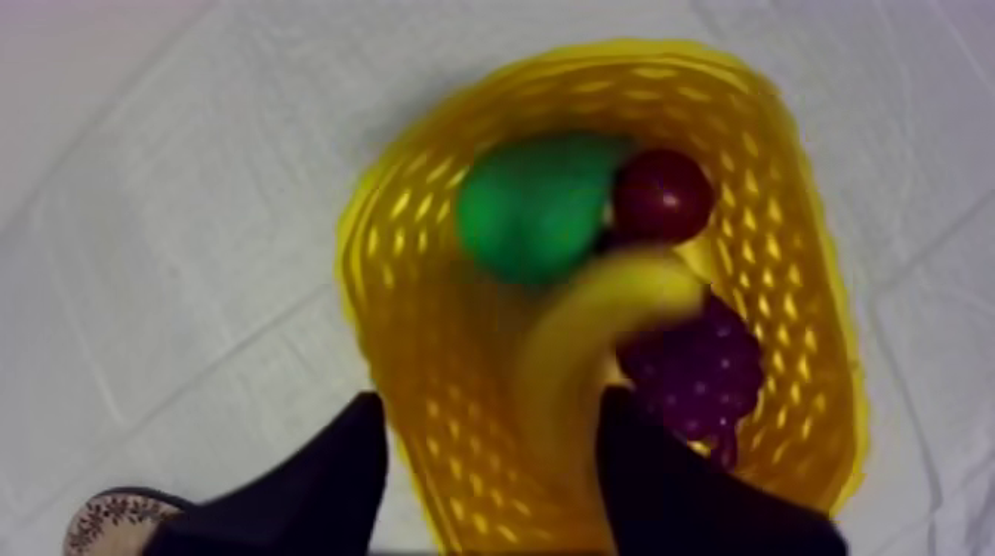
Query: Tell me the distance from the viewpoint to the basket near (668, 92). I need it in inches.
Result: about 8.6 in
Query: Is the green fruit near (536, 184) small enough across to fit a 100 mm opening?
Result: yes
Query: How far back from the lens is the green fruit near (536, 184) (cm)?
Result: about 24.4 cm
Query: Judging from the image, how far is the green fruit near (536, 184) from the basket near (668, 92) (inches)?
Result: about 2.7 in
